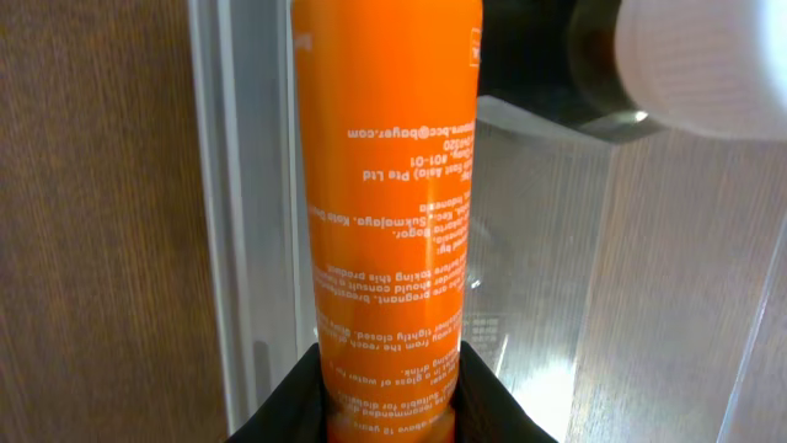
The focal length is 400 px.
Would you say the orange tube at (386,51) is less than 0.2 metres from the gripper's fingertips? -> Yes
